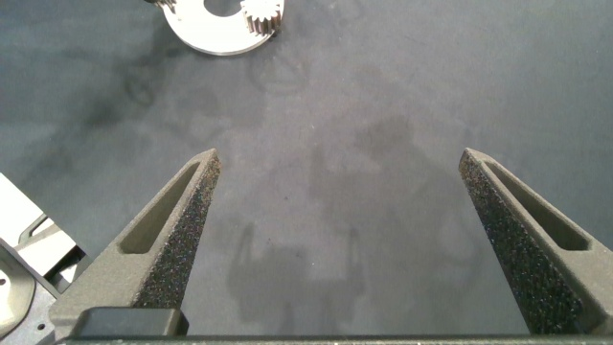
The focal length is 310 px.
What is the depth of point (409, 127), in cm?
34.4
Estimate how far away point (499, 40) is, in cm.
37.6
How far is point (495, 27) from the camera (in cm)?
38.0
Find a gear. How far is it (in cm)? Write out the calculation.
Pixel: (256, 18)
Opposite edges: (244, 17), (281, 17)
Apparent size = 281 − 244 = 37 px
Real size ≈ 3.9 cm
Distance from the camera = focal length × real size / apparent size = 310 × 3.9 / 37 = 32.7 cm
